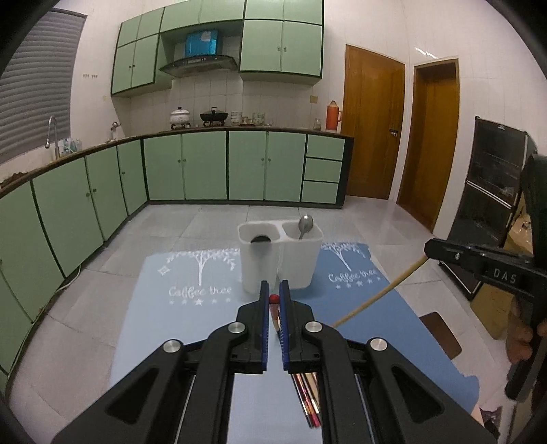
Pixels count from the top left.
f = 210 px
Input: please estimate depth for point column 440, row 174
1) 1.8 metres 2) 1.1 metres
Output: 1
Input: Estimate the camera's range to point column 253, row 130.
1) 1.7 metres 2) 1.0 metres
Output: 1
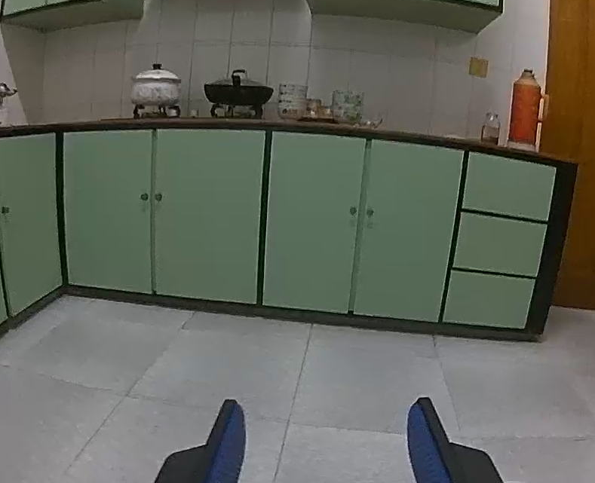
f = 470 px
Input: please estimate depth for point column 56, row 429
1) 1.1 metres 2) 1.5 metres 3) 3.2 metres 4) 2.2 metres
Output: 1
Input: Estimate the camera's range to point column 44, row 305.
1) 0.9 metres 2) 1.3 metres 3) 1.8 metres 4) 0.6 metres
Output: 3
